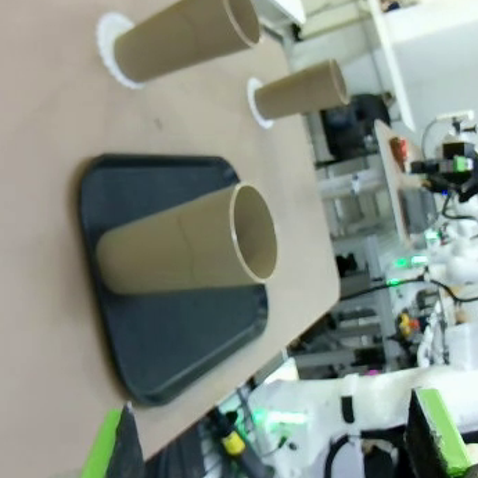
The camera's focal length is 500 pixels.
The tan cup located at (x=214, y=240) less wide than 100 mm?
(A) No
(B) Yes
B
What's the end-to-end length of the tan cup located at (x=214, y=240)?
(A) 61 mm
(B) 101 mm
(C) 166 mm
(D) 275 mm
C
